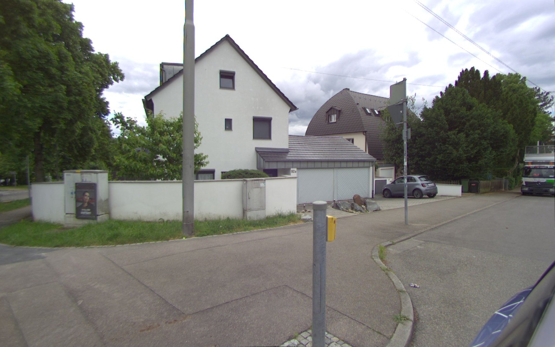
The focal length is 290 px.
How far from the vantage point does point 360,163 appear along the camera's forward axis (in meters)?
19.4

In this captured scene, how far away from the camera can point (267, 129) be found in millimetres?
17475

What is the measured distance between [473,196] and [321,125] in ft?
59.9

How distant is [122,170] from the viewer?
9.85m

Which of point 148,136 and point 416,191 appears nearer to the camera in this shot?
point 148,136

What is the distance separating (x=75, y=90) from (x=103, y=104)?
1669 cm

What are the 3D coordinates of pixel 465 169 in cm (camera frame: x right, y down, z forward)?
(1460, -9, 2186)

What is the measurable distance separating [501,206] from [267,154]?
12.1m

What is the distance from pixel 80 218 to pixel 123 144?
122 inches

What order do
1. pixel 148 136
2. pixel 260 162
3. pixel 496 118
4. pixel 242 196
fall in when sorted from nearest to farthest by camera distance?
pixel 242 196 < pixel 148 136 < pixel 260 162 < pixel 496 118

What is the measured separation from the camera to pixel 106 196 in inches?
296

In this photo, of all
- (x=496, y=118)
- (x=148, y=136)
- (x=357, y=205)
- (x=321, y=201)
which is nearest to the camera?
(x=148, y=136)

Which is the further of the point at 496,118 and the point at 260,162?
the point at 496,118

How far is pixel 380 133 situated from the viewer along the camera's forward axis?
87.6 ft

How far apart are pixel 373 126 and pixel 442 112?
7617 mm

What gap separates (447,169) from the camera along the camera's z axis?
2344 cm

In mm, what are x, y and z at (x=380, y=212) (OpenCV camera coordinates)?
(3835, 1460, 10267)

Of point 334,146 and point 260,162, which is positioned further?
point 334,146

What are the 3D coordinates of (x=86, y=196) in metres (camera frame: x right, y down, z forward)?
(-4.80, 0.65, 7.36)

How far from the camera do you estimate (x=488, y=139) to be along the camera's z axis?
70.1 ft

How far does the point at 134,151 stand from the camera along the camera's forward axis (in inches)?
395

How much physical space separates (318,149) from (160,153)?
38.5 ft

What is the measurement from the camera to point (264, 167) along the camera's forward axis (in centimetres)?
1623
